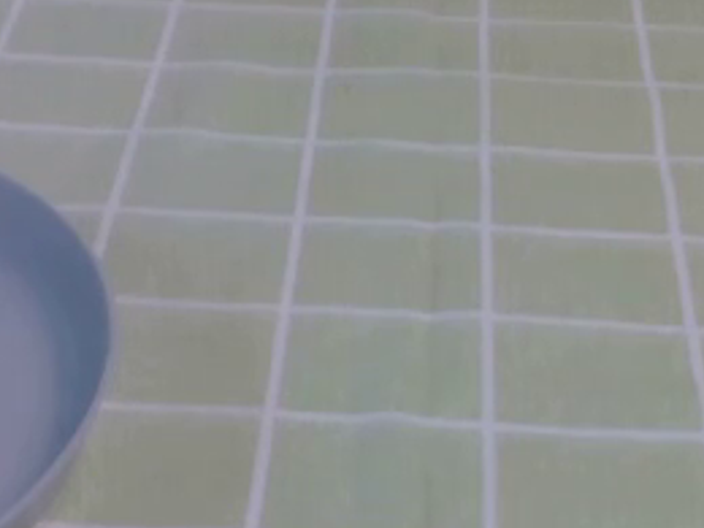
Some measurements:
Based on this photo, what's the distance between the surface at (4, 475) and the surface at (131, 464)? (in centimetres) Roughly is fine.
3 centimetres.
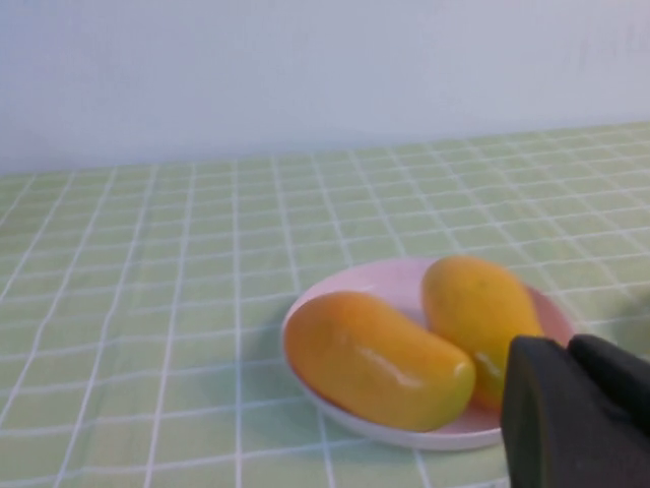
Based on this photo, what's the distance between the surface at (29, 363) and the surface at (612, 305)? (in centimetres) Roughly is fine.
41 centimetres.
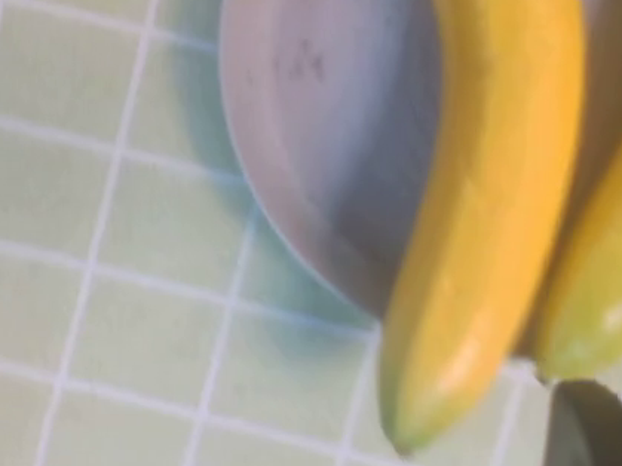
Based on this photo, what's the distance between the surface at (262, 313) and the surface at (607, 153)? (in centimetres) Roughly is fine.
12 centimetres.
